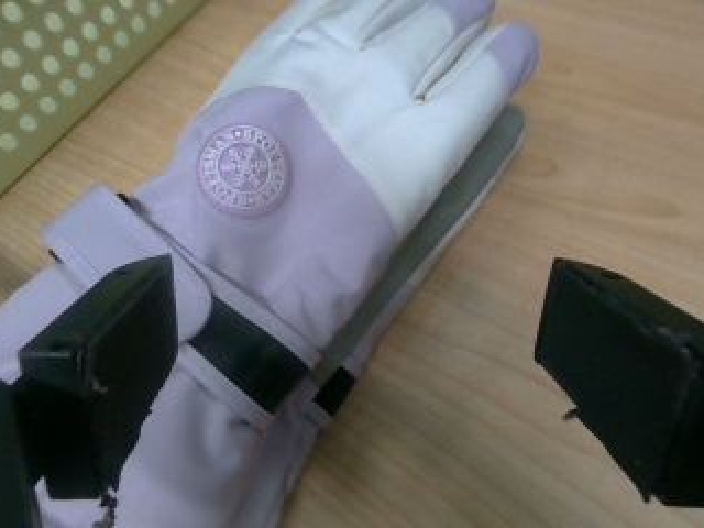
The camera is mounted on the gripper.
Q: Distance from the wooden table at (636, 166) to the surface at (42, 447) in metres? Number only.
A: 0.243
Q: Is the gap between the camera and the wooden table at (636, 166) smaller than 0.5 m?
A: yes
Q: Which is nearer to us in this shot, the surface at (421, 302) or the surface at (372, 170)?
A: surface at (372, 170)
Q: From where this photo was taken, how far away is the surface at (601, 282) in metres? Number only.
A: 0.086
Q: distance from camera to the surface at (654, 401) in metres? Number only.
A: 0.072
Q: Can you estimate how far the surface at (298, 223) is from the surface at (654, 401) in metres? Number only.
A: 0.099
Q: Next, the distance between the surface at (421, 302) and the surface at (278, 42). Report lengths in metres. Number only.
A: 0.115
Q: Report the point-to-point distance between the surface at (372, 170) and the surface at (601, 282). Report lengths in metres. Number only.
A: 0.079
